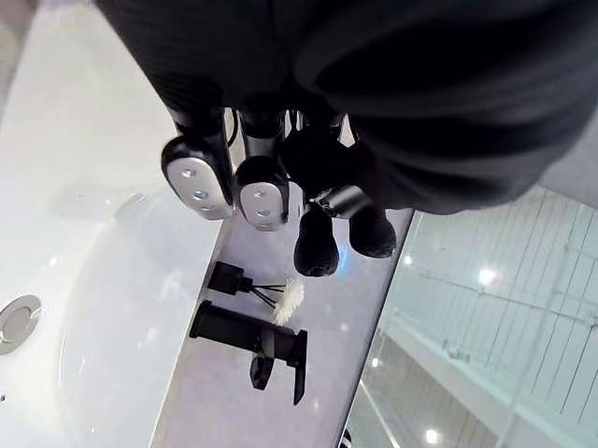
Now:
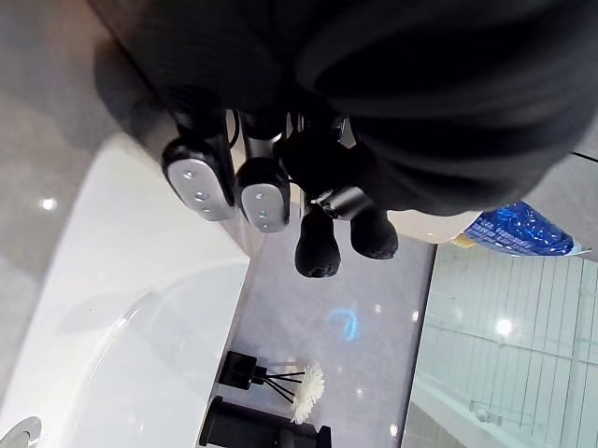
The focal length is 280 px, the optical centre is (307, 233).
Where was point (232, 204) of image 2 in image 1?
on the gripper
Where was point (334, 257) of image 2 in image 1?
on the gripper
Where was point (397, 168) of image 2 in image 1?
on the gripper
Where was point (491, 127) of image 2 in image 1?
on the gripper
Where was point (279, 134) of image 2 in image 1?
on the gripper
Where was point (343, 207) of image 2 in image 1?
on the gripper
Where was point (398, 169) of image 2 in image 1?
on the gripper
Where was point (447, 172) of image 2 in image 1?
on the gripper
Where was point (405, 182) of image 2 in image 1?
on the gripper
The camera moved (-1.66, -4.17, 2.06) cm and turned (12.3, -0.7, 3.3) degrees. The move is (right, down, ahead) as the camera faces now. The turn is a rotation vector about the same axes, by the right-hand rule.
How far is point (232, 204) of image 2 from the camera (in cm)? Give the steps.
Match in image 1: it moves with the camera, so can't triangulate
Depth by eye ≈ 11.0 cm
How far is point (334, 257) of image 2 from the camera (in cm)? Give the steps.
Match in image 1: it moves with the camera, so can't triangulate
Depth by eye ≈ 11.0 cm
